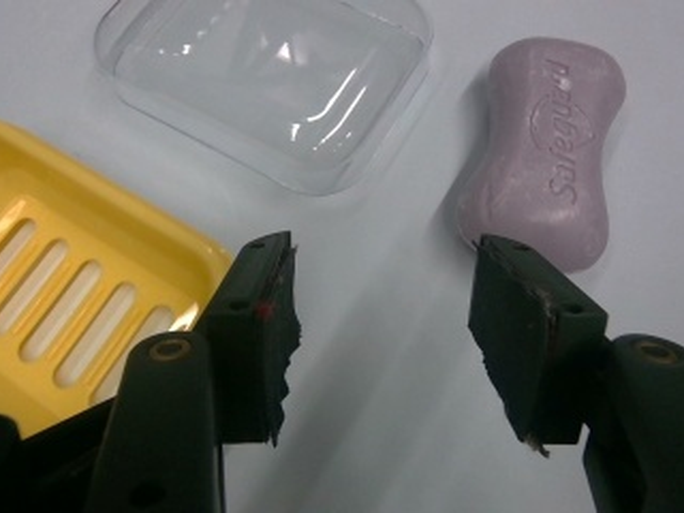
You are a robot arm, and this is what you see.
How far apart are the surface at (586,405) and the surface at (644,287) in real space, point to point?
Options: 1.3 in | 4.7 in | 0.7 in | 2.5 in
=> 4.7 in
How far away does the surface at (644,287) sit from the point where this was shot?
Options: 6.7 in | 3.5 in
=> 6.7 in
The surface at (586,405) or the surface at (642,225): which one is farther away from the camera?
Options: the surface at (586,405) | the surface at (642,225)
=> the surface at (642,225)
Check whether the distance from the camera to the surface at (257,116) exceeds 4 in.
Options: Yes | No
=> Yes
I'd like the distance from the camera to the surface at (311,266).
Options: 11.2 in | 7.1 in
=> 7.1 in
What depth would a depth sensor at the camera report for the surface at (620,210)?
Options: 7.1 in | 2.1 in | 3.8 in | 1.1 in
=> 7.1 in
the surface at (682,48) further than 4 in from cam
Options: Yes | No
=> Yes
